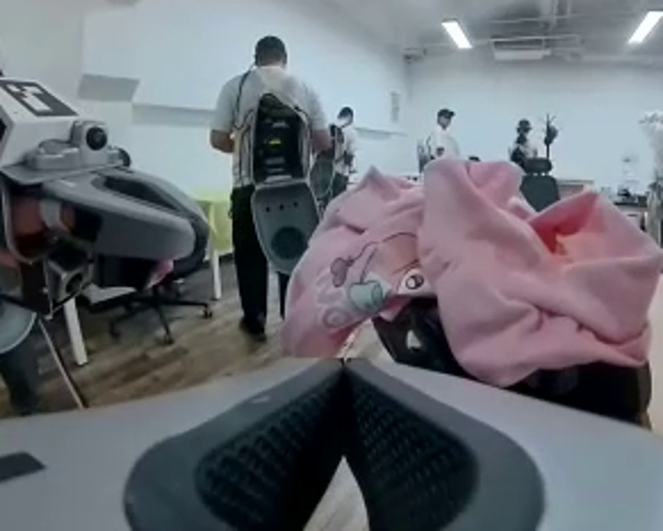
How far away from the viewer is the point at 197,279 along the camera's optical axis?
2890 mm

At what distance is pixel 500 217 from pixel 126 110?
2.722 meters

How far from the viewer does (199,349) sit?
1.969 metres

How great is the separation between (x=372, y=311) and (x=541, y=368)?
0.109m

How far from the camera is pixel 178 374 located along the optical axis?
1733mm

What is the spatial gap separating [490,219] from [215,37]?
3.138 meters

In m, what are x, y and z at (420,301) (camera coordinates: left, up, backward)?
(-0.056, -0.024, -0.218)

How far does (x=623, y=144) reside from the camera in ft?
12.812

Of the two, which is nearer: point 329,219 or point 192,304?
point 329,219

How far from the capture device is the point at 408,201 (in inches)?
9.44

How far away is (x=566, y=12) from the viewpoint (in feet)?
11.077

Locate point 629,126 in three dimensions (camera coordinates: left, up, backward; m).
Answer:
(-4.434, 1.849, -3.776)

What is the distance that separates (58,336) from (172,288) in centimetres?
85.4

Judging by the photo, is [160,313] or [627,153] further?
[627,153]

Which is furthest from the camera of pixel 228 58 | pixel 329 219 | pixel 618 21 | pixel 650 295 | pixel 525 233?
pixel 618 21

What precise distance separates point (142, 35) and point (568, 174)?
5642 mm

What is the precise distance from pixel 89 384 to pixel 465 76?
231.77 inches

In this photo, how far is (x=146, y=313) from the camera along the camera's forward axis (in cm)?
234.0

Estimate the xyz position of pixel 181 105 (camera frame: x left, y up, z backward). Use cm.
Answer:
(122.3, 122.3, -243.3)

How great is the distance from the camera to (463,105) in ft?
16.208

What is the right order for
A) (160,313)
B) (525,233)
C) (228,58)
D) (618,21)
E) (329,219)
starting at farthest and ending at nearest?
(618,21), (228,58), (160,313), (329,219), (525,233)

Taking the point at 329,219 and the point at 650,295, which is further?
the point at 329,219

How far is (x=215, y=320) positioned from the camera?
2.307 m
